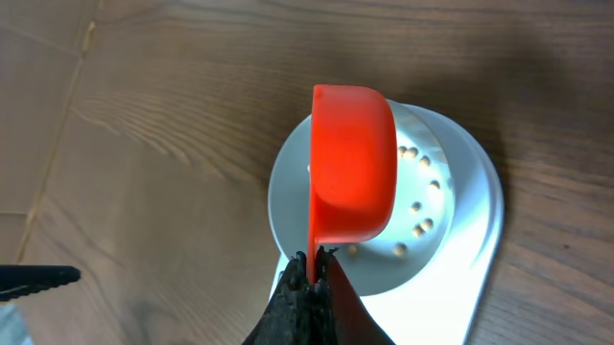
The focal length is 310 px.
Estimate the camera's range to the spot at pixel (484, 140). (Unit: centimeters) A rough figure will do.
22 cm
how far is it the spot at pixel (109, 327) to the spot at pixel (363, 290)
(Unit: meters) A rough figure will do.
0.46 m
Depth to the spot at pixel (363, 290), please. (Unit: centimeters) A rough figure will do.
18 cm
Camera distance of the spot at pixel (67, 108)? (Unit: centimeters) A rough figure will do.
70 cm
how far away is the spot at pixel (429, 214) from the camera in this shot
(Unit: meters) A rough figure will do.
0.19 m
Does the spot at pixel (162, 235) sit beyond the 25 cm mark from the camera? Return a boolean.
true
